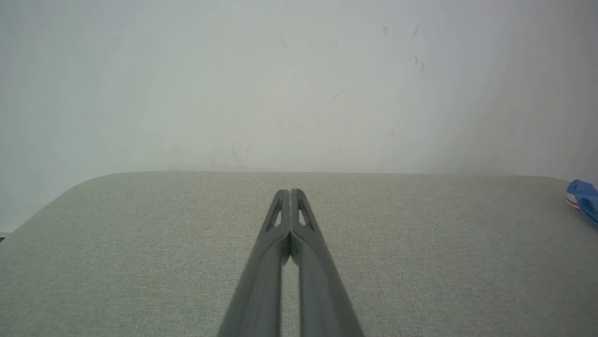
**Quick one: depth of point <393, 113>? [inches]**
21.3 in

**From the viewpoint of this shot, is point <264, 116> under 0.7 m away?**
Yep

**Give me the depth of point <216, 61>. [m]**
0.472 m

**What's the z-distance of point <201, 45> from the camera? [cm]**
45.7 cm

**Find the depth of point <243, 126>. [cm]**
54.5 cm

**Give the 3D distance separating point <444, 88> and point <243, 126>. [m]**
0.468 m

